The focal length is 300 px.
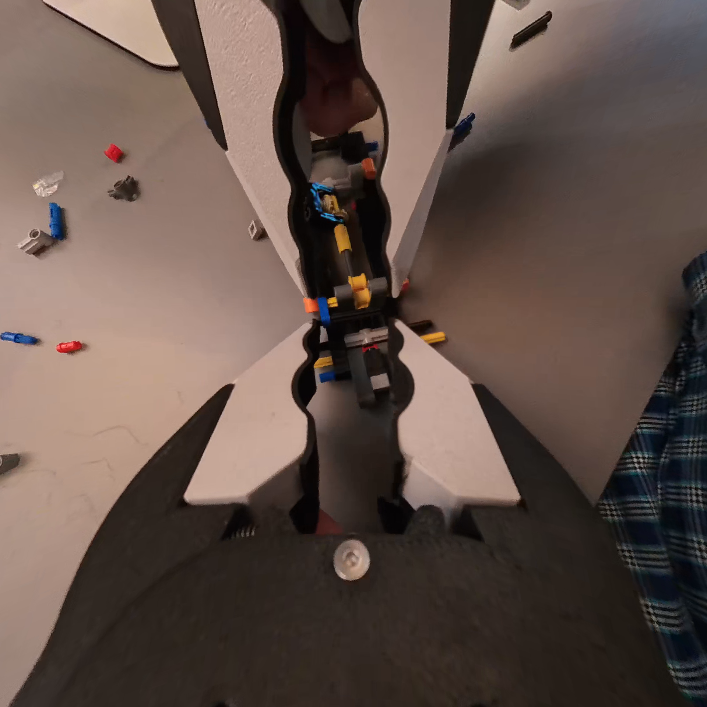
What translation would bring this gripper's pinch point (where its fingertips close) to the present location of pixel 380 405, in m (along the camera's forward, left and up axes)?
(0.003, -0.014, -0.043)

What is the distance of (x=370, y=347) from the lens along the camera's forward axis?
5.98 inches

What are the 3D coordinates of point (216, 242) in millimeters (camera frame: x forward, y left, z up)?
(180, 83, 67)

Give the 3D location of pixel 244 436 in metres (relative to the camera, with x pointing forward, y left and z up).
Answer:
(0.076, 0.028, -0.021)

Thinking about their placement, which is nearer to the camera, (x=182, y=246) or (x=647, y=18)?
(x=182, y=246)

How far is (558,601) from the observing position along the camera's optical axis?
1.76 inches

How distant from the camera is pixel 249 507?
62 millimetres

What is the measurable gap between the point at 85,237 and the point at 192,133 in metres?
0.10

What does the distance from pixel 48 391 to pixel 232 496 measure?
174mm

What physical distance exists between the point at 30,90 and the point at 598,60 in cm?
39.6

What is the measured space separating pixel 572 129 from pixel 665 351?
0.15m

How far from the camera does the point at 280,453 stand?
0.234ft

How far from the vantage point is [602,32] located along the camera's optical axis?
20.5cm

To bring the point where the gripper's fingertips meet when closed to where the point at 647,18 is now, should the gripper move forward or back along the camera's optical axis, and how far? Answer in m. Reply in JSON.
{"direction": "forward", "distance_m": 0.055}

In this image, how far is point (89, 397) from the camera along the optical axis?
0.528 feet

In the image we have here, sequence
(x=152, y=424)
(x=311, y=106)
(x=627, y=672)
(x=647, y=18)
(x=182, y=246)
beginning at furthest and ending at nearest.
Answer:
(x=647, y=18)
(x=182, y=246)
(x=152, y=424)
(x=311, y=106)
(x=627, y=672)

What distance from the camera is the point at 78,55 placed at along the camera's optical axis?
21.8cm

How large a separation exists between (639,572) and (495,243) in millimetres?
175

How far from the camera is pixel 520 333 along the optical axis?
161mm

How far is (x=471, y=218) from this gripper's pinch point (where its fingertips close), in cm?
9.9

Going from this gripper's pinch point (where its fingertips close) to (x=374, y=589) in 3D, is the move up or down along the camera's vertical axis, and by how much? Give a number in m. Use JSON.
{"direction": "down", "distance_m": 0.052}

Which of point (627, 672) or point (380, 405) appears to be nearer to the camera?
point (627, 672)

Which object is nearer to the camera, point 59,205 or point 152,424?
point 152,424

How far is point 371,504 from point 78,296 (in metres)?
0.20

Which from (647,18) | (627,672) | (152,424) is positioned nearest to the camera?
(627,672)

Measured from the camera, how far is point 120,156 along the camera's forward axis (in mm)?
196

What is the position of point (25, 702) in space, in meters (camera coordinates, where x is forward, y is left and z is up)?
(0.039, 0.043, -0.046)
